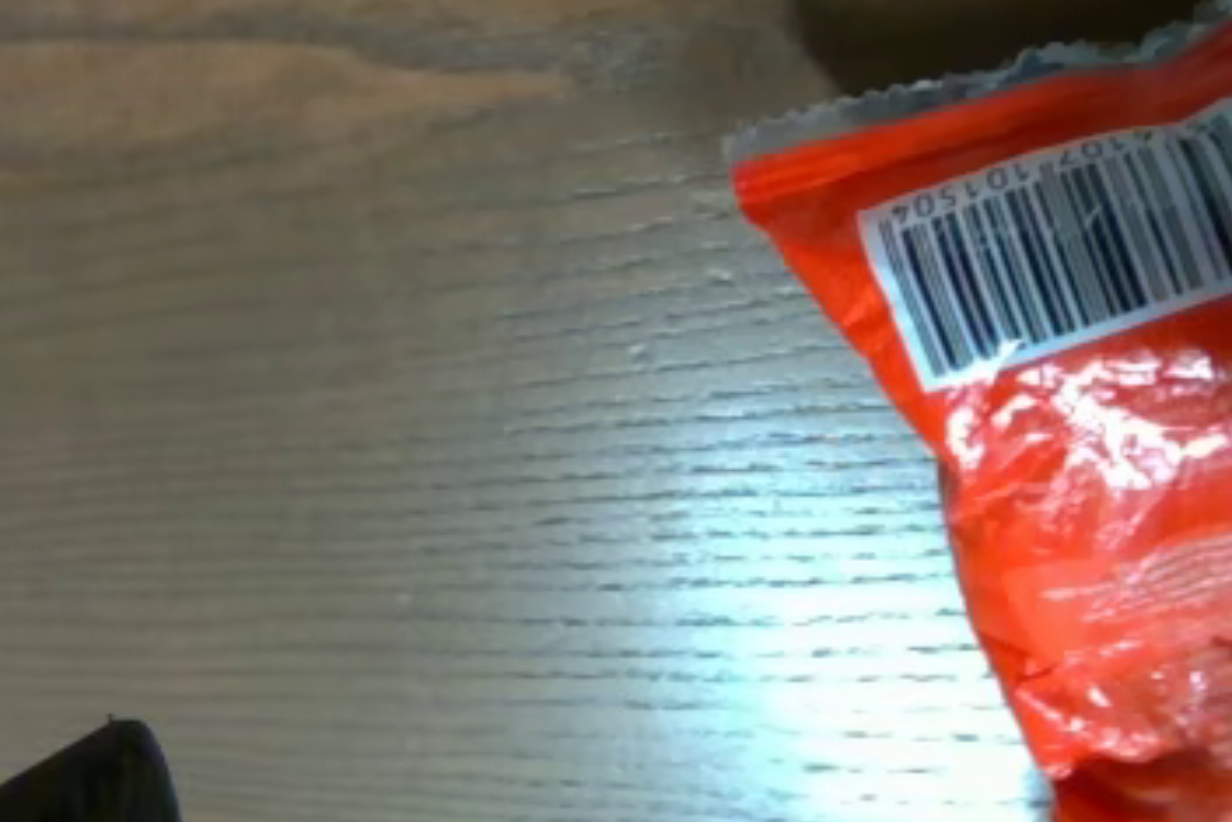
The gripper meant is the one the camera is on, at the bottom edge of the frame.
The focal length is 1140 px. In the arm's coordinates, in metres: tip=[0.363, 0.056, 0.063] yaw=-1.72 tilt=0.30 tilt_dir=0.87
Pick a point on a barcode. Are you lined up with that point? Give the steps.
Barcode: pixel (1135, 222)
Going straight down, the gripper lands at: (854, 493)
Error right in the picture ≈ 0.032 m
Error up in the picture ≈ 0.045 m
Picture right, in the arm's axes = (cos(yaw), sin(yaw)) = (cos(-1.72), sin(-1.72)) = (-0.149, -0.989)
Picture up, in the arm's axes = (-sin(yaw), cos(yaw)) = (0.989, -0.149)
Move = error right · picture right + error up · picture up = 0.032 · (-0.149, -0.989) + 0.045 · (0.989, -0.149) = (0.040, -0.038) m
New position = tip + move = (0.363, 0.056) + (0.040, -0.038) = (0.403, 0.018) m
Length of the move = √(0.040² + (-0.038)²) = 0.055 m
Lined up (within 0.02 m)? 0.055 ≥ 0.02, so no
